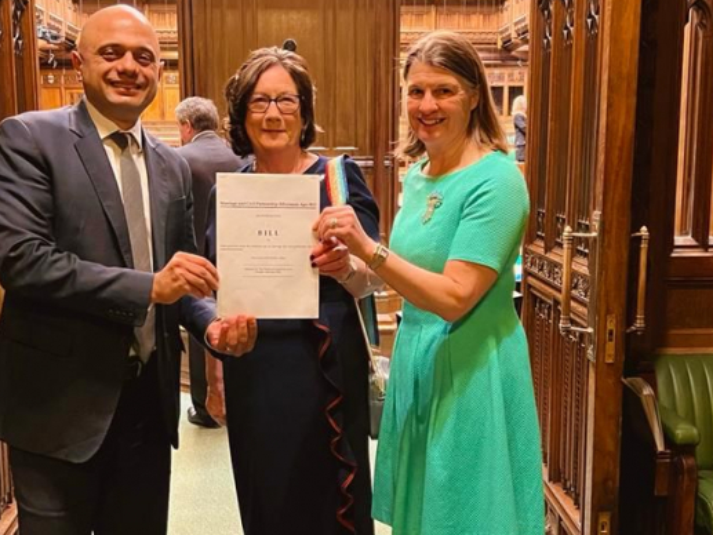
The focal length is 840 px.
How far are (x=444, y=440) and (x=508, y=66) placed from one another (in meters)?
7.55

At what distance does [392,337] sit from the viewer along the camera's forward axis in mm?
5606

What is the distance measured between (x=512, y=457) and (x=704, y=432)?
1.40 m

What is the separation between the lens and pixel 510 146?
192 centimetres

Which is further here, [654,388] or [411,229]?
[654,388]

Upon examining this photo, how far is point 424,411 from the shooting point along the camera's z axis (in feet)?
6.25

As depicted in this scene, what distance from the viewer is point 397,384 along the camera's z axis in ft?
6.51

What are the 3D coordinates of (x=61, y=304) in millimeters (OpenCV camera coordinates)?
(-590, 73, 1627)

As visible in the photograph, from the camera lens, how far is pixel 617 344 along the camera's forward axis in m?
2.46

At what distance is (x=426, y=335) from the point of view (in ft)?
6.24

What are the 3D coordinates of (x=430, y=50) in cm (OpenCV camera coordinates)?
(16, -46, 181)

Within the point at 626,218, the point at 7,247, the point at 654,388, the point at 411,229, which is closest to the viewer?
the point at 7,247

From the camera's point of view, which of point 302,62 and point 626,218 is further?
point 626,218

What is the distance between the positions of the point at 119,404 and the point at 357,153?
12.7 ft

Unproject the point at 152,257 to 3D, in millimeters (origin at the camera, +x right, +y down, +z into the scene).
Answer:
(-447, -23, 1801)

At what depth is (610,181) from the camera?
2393 millimetres

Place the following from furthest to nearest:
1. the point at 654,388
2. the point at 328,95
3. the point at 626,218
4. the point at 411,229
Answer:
the point at 328,95 > the point at 654,388 > the point at 626,218 > the point at 411,229

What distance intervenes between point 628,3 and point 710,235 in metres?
1.30

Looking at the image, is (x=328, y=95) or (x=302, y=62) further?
(x=328, y=95)

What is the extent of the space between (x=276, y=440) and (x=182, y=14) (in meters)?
3.88

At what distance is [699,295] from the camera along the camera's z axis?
3209 mm

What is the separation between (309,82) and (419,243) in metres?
0.48

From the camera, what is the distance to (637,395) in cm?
281
